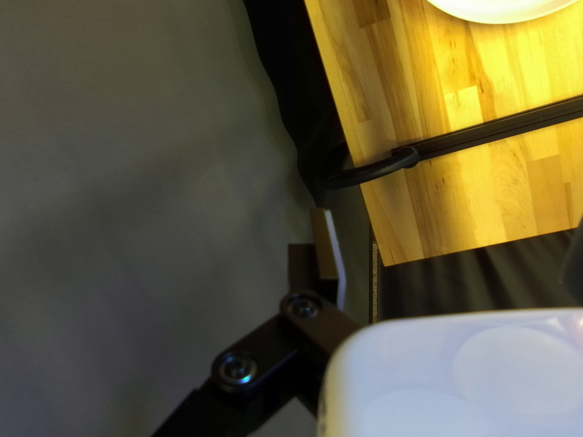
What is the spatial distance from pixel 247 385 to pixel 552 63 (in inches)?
20.32

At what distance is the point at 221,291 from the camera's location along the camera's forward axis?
39.5 cm

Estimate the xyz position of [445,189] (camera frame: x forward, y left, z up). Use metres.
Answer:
(0.542, -0.189, 0.035)

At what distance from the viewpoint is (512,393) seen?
6.6 cm

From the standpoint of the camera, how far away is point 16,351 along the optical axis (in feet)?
0.75

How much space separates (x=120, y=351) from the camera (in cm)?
28.4

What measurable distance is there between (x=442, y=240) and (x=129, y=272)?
1.330 feet

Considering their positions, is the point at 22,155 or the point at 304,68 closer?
the point at 22,155

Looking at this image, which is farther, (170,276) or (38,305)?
(170,276)

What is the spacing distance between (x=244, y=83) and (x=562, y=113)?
35.6 centimetres

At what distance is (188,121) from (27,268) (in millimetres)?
215

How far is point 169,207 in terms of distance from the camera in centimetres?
36.2

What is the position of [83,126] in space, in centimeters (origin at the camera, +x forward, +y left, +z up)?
(30.2, 14.7, 6.5)

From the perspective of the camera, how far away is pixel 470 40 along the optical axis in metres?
0.48

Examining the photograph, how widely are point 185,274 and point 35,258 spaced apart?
129 millimetres

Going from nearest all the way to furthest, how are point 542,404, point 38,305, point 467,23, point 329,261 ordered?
point 542,404 < point 329,261 < point 38,305 < point 467,23

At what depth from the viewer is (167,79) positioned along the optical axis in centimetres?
39.9

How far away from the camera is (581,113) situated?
0.48 m

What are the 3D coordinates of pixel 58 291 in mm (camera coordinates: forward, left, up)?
(256, 142, -44)

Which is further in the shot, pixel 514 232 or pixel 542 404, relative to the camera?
pixel 514 232

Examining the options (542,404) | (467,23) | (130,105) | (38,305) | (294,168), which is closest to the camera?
(542,404)

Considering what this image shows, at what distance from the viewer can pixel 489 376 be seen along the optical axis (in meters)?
0.07

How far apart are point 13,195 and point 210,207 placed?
185 mm
